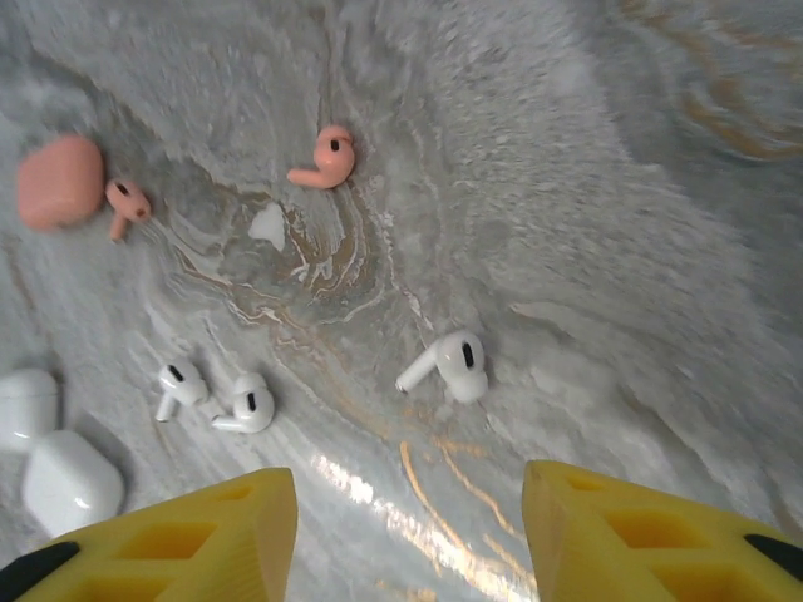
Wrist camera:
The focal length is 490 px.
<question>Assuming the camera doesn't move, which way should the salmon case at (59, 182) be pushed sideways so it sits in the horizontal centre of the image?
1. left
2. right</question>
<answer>2</answer>
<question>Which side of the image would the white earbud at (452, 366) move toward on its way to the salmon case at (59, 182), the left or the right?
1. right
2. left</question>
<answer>2</answer>
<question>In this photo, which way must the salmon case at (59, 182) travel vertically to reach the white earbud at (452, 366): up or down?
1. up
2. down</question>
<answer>2</answer>
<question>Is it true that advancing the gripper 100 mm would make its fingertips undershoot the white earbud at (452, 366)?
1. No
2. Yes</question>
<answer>1</answer>
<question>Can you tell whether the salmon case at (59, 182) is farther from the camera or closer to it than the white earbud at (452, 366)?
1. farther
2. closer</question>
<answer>1</answer>
